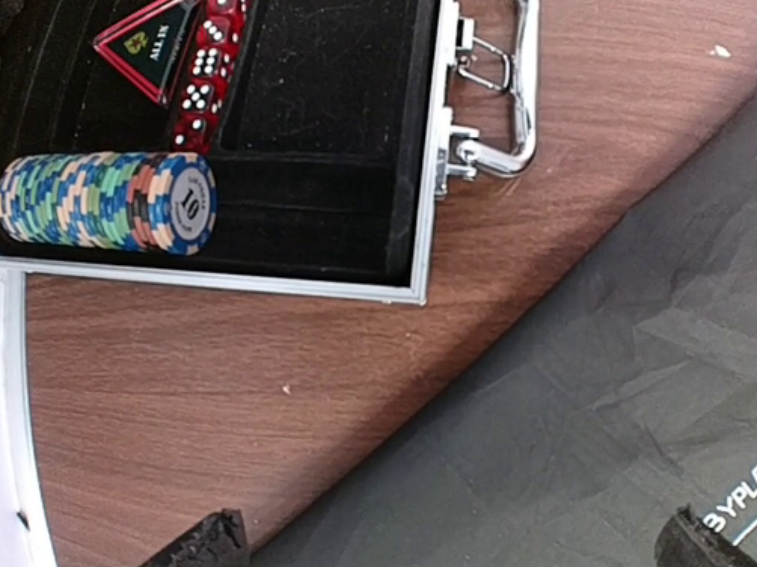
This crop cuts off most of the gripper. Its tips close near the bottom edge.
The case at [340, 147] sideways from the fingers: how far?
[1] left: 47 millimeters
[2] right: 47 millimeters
[1] left: 47 millimeters
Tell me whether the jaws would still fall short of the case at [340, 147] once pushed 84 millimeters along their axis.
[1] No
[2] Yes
[2] Yes
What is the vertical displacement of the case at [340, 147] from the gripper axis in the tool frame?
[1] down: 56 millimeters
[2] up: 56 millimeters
[2] up: 56 millimeters
